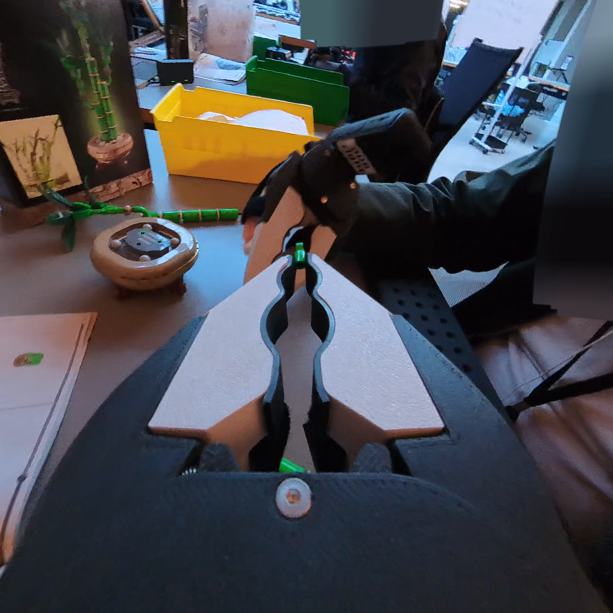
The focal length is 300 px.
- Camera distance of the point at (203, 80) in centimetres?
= 97.5
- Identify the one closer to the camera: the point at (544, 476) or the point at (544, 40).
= point at (544, 476)
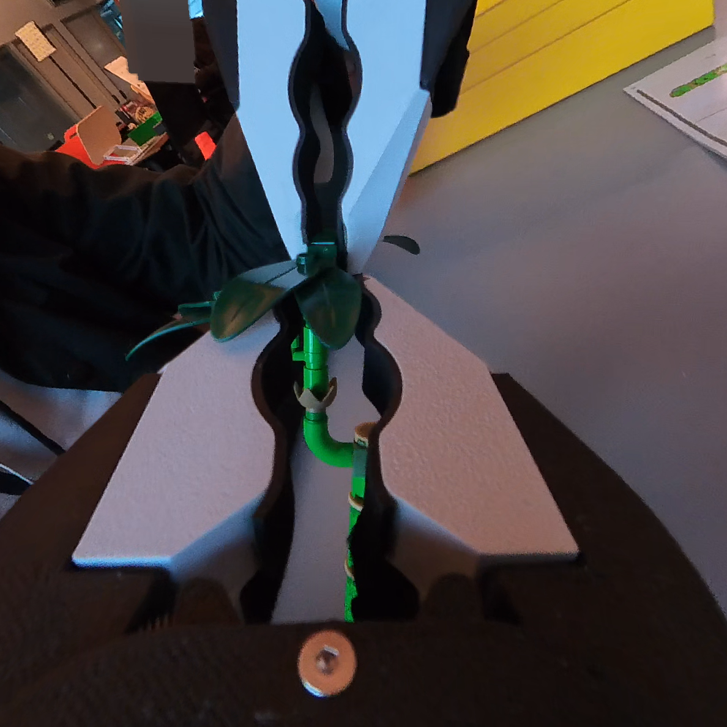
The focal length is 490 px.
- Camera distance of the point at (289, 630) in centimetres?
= 5.5
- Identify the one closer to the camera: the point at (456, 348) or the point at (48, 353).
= point at (456, 348)
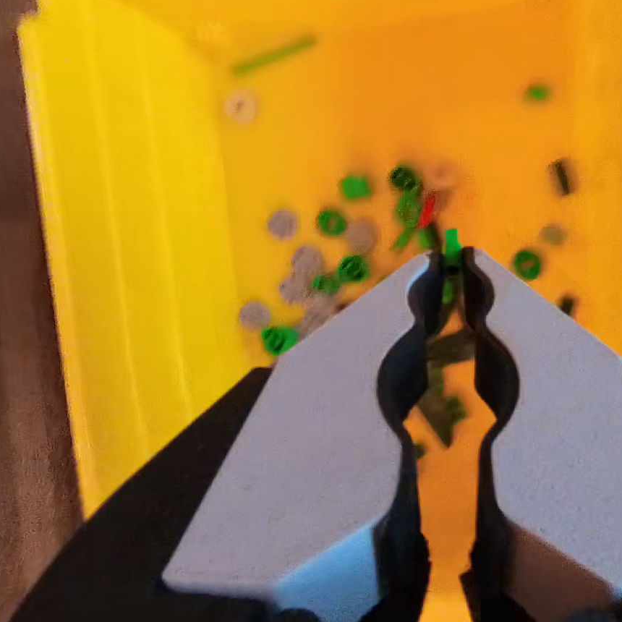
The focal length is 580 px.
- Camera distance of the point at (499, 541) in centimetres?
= 6.8
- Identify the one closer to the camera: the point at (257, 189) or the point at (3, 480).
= point at (257, 189)
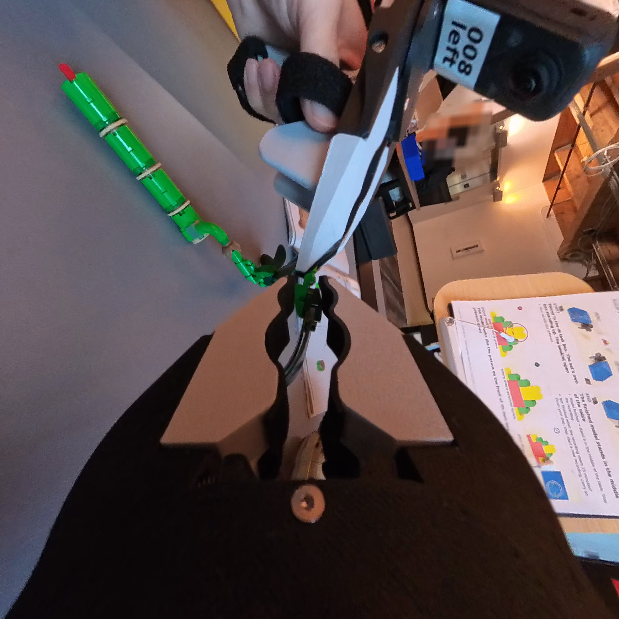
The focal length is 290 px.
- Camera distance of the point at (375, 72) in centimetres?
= 11.7
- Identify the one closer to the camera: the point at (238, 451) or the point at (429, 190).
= point at (238, 451)
